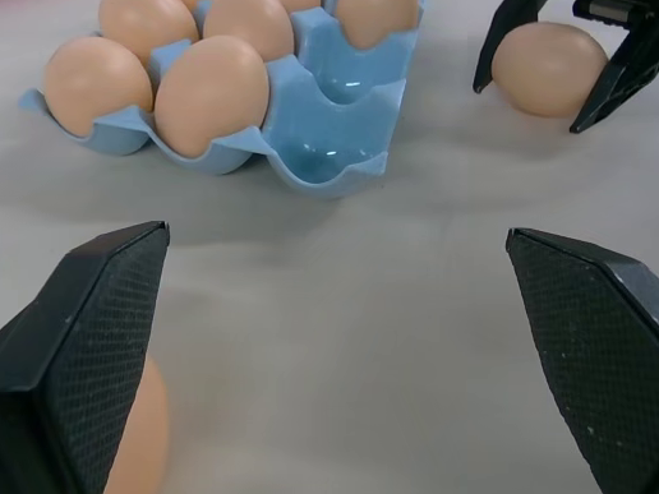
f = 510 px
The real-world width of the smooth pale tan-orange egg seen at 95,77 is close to 1.4 inches.
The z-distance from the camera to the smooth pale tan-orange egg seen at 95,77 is 6.8 inches.
